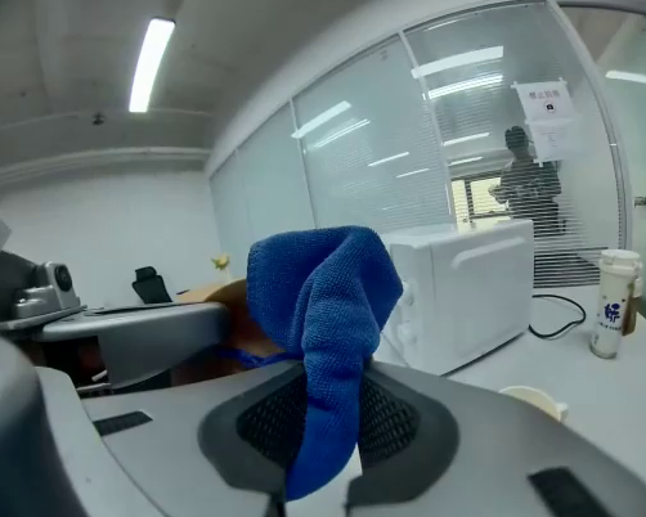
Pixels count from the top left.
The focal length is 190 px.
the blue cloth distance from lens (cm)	8.7
